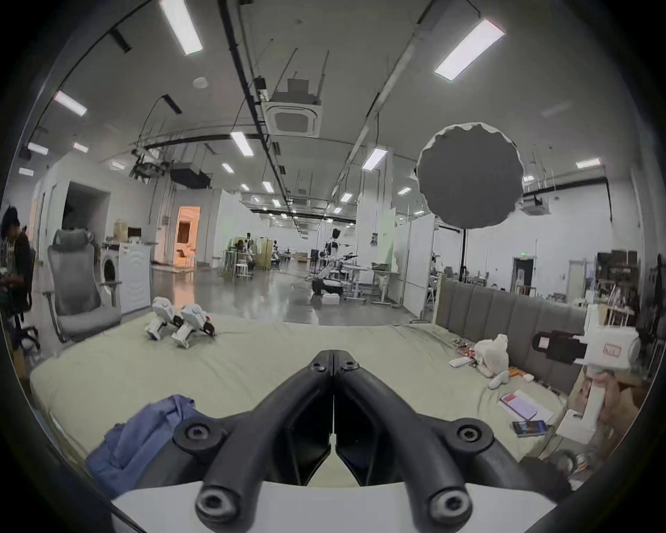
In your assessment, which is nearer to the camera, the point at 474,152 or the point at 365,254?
the point at 474,152

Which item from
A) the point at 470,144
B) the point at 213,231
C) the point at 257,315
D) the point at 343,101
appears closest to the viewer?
the point at 470,144

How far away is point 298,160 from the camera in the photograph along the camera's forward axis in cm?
734.8

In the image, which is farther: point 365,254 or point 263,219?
point 263,219

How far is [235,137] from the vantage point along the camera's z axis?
347.7 centimetres

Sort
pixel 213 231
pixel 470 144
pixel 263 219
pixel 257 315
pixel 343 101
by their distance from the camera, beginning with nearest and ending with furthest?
1. pixel 470 144
2. pixel 257 315
3. pixel 343 101
4. pixel 213 231
5. pixel 263 219

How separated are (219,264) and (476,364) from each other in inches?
294.44

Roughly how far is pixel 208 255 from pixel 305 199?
4388mm

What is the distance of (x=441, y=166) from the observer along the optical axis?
3.671ft

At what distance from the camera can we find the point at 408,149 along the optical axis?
228.74 inches

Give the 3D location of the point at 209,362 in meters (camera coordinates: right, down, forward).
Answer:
(-0.475, 0.366, 0.598)

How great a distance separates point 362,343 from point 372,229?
5678mm

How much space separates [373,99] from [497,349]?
19.048 feet

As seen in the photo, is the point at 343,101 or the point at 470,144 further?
the point at 343,101

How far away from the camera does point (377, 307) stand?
378.6 cm

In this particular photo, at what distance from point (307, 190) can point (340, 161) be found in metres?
1.89

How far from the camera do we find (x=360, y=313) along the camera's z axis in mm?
3345

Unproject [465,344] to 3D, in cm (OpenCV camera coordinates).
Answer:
(77.1, 45.5, 92.2)

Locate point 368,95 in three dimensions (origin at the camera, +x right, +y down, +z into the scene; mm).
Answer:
(900, -4444, 3773)

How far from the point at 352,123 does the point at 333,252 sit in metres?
4.22

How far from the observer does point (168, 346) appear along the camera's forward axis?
600 millimetres

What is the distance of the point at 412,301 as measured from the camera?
332.0 centimetres

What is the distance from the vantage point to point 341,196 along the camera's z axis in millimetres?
7663
